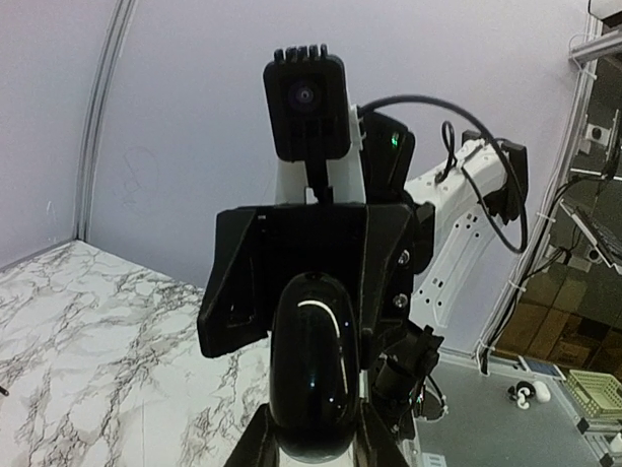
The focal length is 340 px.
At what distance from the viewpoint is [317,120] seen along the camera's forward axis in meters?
0.151

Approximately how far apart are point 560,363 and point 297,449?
11.551ft

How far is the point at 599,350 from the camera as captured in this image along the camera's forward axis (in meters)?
2.344

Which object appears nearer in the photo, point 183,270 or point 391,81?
point 391,81

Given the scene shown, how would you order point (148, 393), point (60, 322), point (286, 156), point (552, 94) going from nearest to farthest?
point (286, 156), point (148, 393), point (60, 322), point (552, 94)

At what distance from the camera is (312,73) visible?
0.138 metres

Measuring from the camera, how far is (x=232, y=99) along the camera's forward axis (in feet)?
2.113

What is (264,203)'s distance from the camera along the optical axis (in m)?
0.686

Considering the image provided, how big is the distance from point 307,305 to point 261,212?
0.092m

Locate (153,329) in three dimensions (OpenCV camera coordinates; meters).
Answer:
(-0.257, 0.155, 0.505)

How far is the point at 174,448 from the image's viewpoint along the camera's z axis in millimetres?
313

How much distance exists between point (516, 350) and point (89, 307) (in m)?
3.024

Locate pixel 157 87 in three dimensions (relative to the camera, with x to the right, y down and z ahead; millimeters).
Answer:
(-335, -320, 654)

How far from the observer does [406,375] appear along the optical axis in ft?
1.549

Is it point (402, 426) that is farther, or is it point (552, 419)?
point (552, 419)

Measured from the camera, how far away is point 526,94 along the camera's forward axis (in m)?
0.563

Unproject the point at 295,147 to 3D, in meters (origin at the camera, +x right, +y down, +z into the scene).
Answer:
(-0.007, -0.041, 0.159)

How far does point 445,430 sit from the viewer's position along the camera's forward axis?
45.3cm

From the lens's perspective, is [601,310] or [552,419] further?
[601,310]

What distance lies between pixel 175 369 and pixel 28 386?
0.698 ft

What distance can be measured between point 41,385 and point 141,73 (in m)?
0.647

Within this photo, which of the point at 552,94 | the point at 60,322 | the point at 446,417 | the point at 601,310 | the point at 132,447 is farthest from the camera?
the point at 601,310

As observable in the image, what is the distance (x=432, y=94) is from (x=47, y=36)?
760 millimetres
